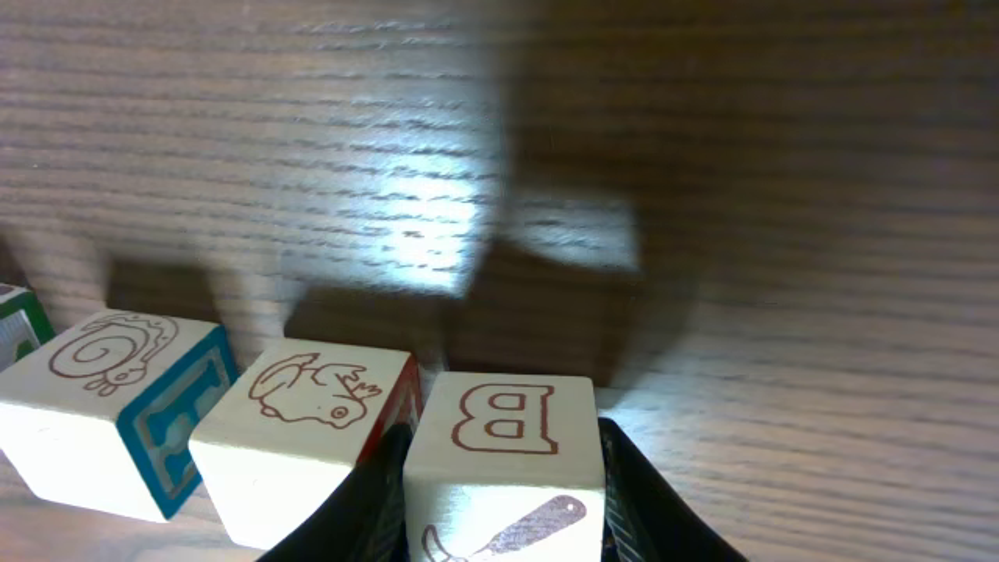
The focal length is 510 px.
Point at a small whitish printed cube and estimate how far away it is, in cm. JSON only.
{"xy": [110, 395], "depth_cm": 8.9}
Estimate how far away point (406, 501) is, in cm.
7.6
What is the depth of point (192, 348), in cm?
10.2
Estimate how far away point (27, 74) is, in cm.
8.7
